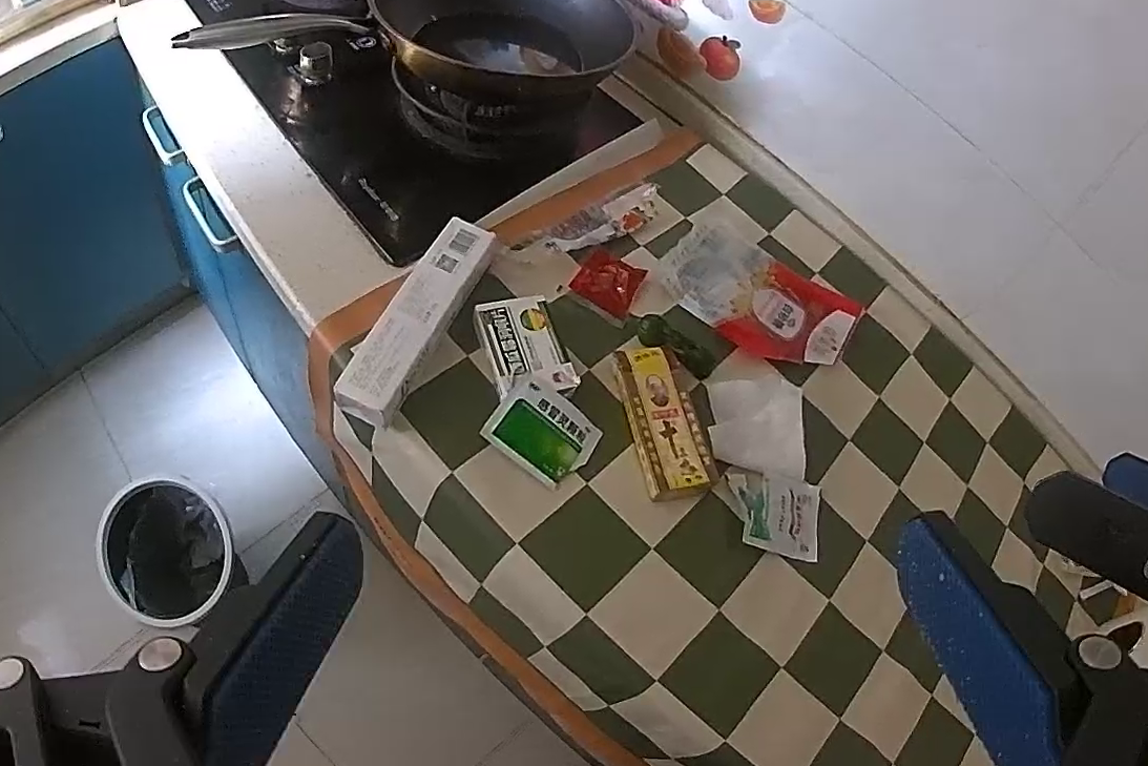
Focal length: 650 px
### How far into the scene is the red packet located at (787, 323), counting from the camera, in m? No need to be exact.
roughly 0.66 m

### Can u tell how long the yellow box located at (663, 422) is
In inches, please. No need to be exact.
roughly 6 in

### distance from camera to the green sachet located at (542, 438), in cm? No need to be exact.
roughly 50 cm

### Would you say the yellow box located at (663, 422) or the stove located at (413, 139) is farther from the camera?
the stove

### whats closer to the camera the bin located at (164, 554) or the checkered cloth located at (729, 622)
the checkered cloth

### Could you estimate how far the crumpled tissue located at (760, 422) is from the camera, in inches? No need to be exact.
roughly 22 in

